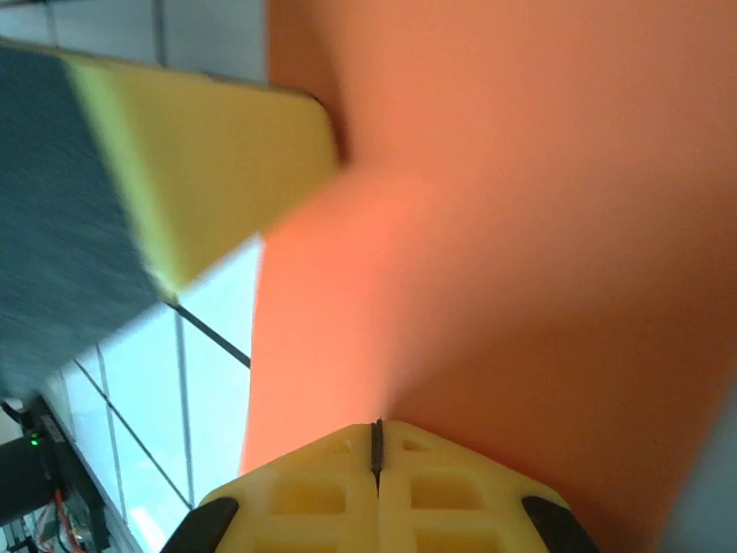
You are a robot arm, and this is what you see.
Operator: How far does the paper located at (518, 254) lie from the point of view of this shot in metres? Tell me briefly.
Robot: Somewhere near 0.069 m.
Operator: At what distance from the camera does pixel (52, 410) appear in metres? Tell me briefly.
Robot: About 0.397 m.
Operator: Give me the direct distance from pixel (274, 317) to the paper located at (518, 254). In metres, please. Tell me briefly.
Robot: Estimated: 0.071 m.
Operator: Hey, which is nearer the camera, pixel (274, 317) or pixel (122, 32)? Tell me briefly.
Robot: Pixel (274, 317) is in front.
